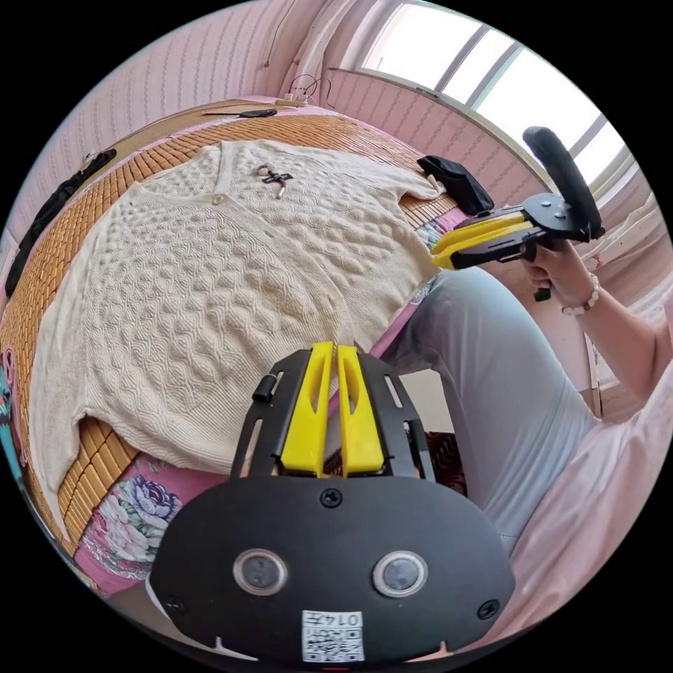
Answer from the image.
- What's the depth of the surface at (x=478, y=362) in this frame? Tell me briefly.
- Seen from the camera, the surface at (x=478, y=362) lies at a depth of 22.7 cm.
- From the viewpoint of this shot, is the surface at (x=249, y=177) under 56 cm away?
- Yes.
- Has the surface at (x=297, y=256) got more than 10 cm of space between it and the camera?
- Yes.
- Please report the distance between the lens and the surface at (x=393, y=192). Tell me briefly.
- From the lens, the surface at (x=393, y=192) is about 31.1 cm away.
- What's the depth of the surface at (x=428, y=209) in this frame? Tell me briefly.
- The surface at (x=428, y=209) has a depth from the camera of 37.8 cm.
